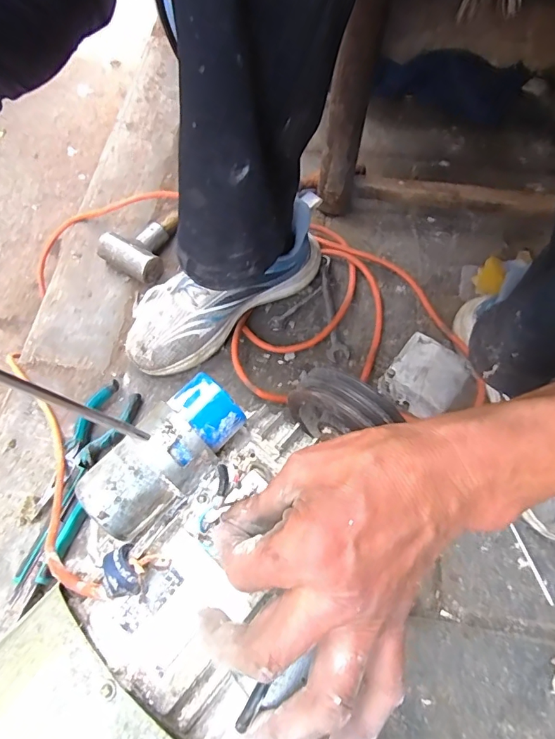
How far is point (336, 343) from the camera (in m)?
0.560
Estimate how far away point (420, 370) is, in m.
0.479
